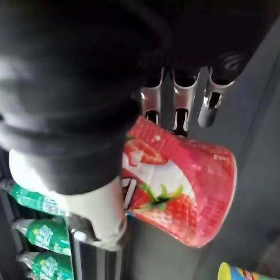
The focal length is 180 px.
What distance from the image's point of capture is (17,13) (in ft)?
0.13

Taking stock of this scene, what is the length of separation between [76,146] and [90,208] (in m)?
0.03

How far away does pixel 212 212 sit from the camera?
0.314 ft

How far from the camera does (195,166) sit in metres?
0.10

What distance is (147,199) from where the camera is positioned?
0.10 m

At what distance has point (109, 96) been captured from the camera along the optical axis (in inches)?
2.07

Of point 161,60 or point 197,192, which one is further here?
point 197,192

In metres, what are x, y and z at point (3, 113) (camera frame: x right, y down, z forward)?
(-0.038, -0.007, 0.053)

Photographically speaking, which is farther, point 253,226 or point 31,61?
point 253,226

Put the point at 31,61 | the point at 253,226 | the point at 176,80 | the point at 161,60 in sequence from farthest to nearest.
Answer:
the point at 253,226
the point at 176,80
the point at 161,60
the point at 31,61

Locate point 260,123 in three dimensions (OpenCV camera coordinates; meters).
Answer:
(0.268, -0.037, 0.374)

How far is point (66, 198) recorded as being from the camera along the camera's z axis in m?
0.07

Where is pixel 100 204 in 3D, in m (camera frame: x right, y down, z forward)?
(-0.016, 0.026, 0.073)

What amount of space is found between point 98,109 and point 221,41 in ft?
0.17

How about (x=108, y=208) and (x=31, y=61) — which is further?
(x=108, y=208)

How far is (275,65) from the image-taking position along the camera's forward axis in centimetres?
34.0

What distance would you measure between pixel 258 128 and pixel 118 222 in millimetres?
410

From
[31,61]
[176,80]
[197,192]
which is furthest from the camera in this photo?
[176,80]

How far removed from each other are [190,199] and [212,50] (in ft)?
0.24

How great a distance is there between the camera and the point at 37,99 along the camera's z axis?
4.7 cm

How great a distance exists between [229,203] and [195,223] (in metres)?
0.02

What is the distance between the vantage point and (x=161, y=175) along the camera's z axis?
0.10 meters

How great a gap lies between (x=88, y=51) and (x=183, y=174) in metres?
0.07
